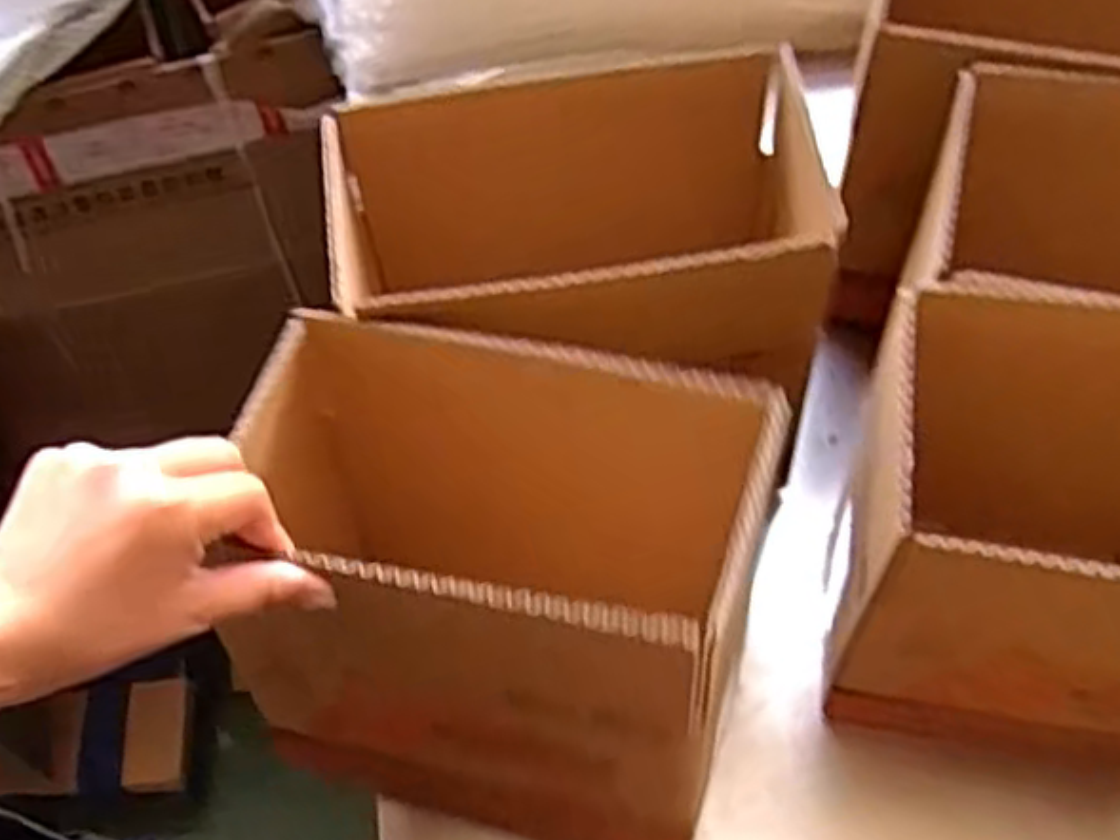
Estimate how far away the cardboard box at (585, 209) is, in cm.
61.9
